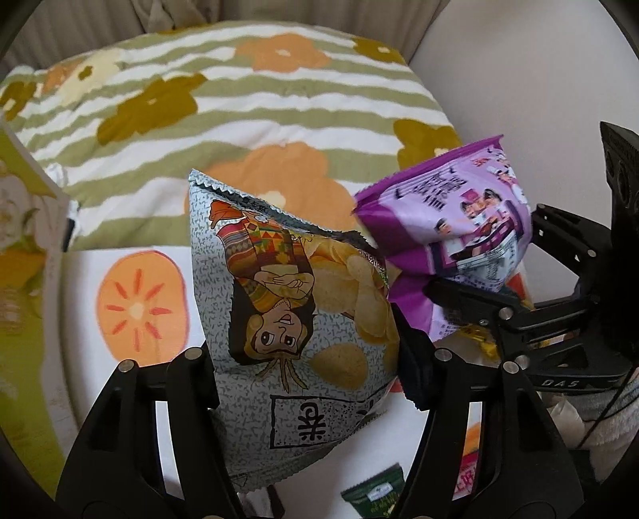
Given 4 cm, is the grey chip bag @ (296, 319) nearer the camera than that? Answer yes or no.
no
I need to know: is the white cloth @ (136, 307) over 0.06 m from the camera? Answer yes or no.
yes
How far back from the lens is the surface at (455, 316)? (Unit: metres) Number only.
0.120
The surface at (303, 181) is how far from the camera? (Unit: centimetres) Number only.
43.3
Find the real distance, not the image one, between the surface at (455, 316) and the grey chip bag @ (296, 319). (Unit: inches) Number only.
3.8
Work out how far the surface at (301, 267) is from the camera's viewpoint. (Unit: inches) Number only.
3.4
